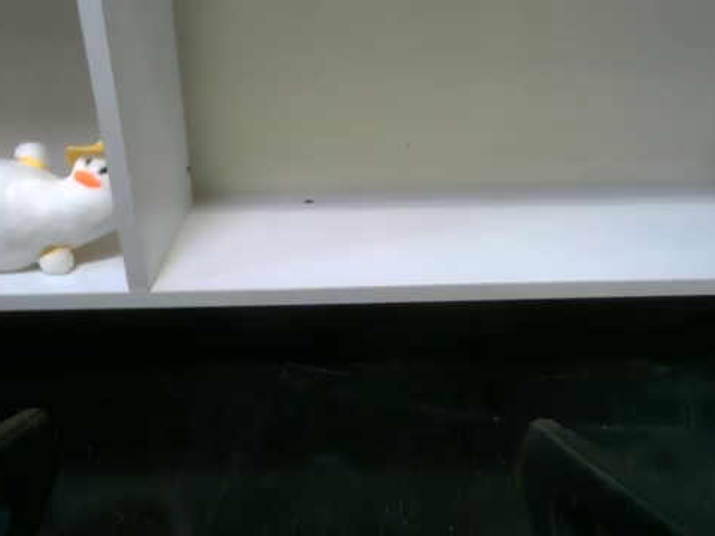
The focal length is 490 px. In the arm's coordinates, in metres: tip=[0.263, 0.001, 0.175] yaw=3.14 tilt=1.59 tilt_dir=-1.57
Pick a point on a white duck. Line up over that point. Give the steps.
White duck: pixel (27, 215)
Going straight down, the gripper lands: below the image
Gap right in the image ≈ -0.176 m
Gap up in the image ≈ 0.223 m
Image right, in the arm's axes = (cos(yaw), sin(yaw)) = (cos(3.14), sin(3.14)) = (-1.000, 0.002)
Image up, in the arm's axes = (-sin(yaw), cos(yaw)) = (-0.002, -1.000)
Move = gap right × image right + gap up × image up = -0.176 × (-1.000, 0.002) + 0.223 × (-0.002, -1.000) = (0.176, -0.223) m
Goal = tip + move = (0.263, 0.001) + (0.176, -0.223) = (0.439, -0.222) m
Length of the move = √(0.176² + (-0.223)²) = 0.284 m
Lined up before the move (within 0.02 m)? 0.284 ≥ 0.02, so no
